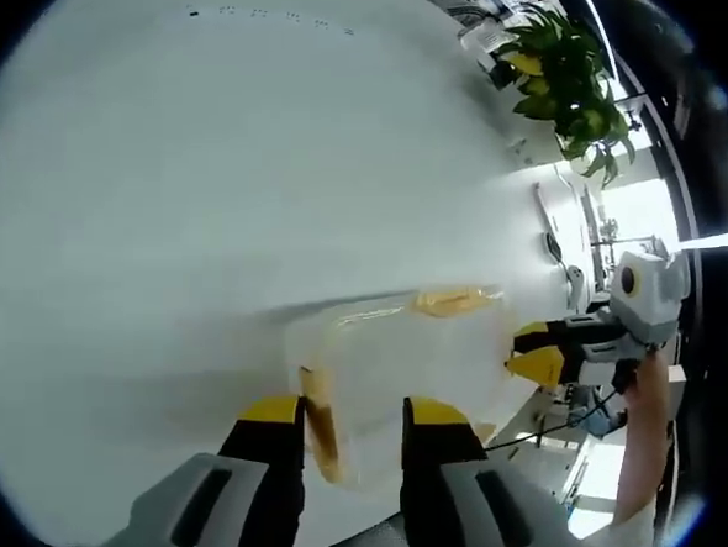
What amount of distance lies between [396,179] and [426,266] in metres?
0.089

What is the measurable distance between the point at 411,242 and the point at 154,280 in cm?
21.2

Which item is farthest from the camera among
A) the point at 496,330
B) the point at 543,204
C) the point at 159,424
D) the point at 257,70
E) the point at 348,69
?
the point at 543,204

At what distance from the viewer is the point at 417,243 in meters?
0.245

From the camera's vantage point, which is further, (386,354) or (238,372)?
(386,354)

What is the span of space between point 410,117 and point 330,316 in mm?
246

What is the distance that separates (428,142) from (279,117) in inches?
7.18

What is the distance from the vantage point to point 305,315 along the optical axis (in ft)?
0.579

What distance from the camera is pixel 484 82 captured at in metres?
0.478

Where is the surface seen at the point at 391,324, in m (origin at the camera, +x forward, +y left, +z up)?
(0.215, -0.023, -0.042)

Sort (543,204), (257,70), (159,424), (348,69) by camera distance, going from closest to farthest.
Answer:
(159,424) → (257,70) → (348,69) → (543,204)

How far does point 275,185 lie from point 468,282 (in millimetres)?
228

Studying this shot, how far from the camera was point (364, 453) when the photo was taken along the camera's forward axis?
187 millimetres

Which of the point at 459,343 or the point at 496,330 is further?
the point at 496,330

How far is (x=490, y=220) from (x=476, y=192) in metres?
0.045

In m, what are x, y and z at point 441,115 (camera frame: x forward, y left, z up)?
(0.311, -0.111, 0.225)

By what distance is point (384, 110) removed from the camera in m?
0.247

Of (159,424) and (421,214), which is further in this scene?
(421,214)

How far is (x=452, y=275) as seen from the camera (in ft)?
0.884

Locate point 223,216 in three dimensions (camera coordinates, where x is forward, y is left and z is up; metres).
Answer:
(0.151, 0.092, 0.038)

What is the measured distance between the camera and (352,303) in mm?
198

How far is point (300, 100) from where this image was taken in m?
0.191

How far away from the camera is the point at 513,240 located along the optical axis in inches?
14.98
